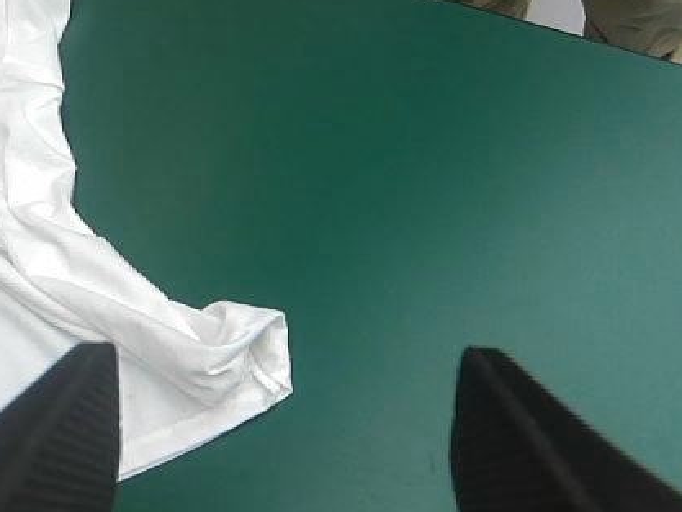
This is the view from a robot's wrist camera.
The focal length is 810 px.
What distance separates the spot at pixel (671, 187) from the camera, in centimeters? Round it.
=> I'd estimate 59 cm.
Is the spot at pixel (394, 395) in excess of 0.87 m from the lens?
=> No
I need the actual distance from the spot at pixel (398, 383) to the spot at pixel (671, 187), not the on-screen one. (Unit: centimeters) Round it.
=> Looks like 24 cm.
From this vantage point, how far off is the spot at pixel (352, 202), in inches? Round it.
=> 23 in or so.
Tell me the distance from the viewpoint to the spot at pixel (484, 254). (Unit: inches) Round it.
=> Somewhere near 22 in.
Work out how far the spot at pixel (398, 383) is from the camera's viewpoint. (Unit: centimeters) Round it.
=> Approximately 52 cm.
